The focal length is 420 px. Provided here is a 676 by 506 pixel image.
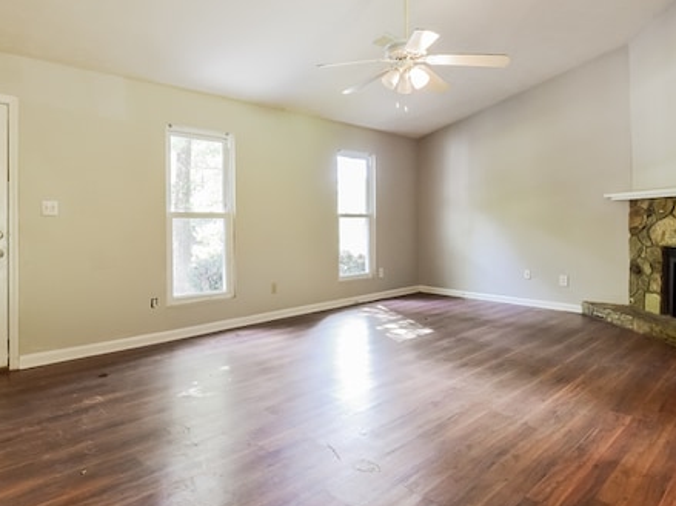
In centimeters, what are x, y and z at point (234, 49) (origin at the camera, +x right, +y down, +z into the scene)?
(-88, -171, 343)

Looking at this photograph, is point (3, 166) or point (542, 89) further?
point (542, 89)

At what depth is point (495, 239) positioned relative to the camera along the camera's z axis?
243 inches

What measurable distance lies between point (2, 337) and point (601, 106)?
6446mm

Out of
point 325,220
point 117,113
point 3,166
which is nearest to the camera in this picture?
point 3,166

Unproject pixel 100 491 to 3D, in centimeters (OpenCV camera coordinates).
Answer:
(-99, 98, 170)

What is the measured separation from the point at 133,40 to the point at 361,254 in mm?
4009

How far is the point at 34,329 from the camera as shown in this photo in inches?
126

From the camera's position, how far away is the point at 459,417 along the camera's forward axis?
2.55m

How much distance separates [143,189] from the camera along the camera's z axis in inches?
148

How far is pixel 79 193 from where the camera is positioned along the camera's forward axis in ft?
11.0

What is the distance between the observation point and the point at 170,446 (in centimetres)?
208

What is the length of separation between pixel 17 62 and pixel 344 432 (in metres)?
3.57

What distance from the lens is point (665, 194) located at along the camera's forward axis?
4415 mm

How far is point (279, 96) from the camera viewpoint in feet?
14.8

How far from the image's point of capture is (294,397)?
108 inches

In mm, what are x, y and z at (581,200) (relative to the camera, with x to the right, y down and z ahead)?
(2876, -644, 5410)

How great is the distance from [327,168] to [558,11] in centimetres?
285

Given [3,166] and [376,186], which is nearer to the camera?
[3,166]

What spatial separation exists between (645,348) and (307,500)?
369 cm

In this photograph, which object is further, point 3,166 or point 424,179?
point 424,179

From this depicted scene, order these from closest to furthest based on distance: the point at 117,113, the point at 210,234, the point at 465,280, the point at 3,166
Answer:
1. the point at 3,166
2. the point at 117,113
3. the point at 210,234
4. the point at 465,280

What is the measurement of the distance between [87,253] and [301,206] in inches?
99.0
